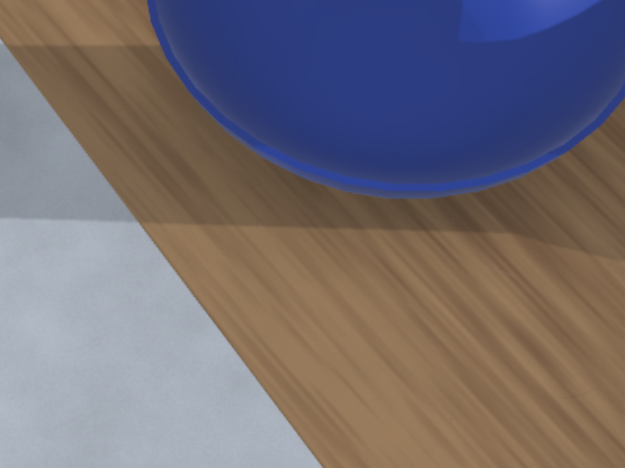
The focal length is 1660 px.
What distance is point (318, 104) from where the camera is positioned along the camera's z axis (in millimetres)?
634

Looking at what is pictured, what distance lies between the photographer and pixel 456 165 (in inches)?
24.15

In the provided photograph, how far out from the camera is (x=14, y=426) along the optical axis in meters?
0.57

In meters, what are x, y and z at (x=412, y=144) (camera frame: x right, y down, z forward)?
(0.038, -0.034, 0.626)

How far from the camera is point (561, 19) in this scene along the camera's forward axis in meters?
0.64

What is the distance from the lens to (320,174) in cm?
55.9

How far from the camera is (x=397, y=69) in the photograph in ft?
2.11

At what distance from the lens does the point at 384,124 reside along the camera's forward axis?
63.1cm

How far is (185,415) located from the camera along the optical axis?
0.57 metres

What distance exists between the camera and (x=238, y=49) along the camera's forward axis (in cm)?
63.6

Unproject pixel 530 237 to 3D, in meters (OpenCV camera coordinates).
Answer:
(0.081, 0.001, 0.615)

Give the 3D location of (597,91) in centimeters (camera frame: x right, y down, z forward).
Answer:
(10.5, -5.2, 60.5)
